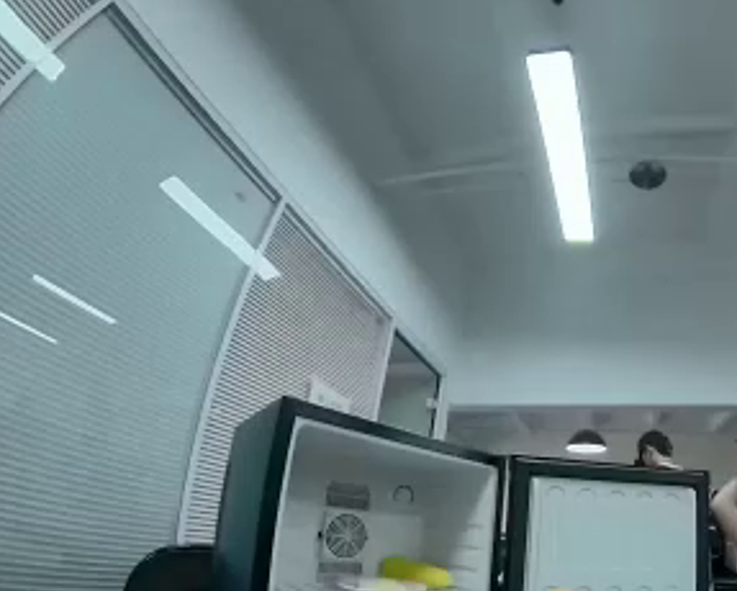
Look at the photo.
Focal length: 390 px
farthest of the spot at pixel (427, 206) and the spot at pixel (548, 158): the spot at pixel (427, 206)
farthest of the spot at pixel (232, 337) and the spot at pixel (530, 235): the spot at pixel (530, 235)
closer to camera (the spot at pixel (322, 327) vs the spot at pixel (407, 348)): the spot at pixel (322, 327)
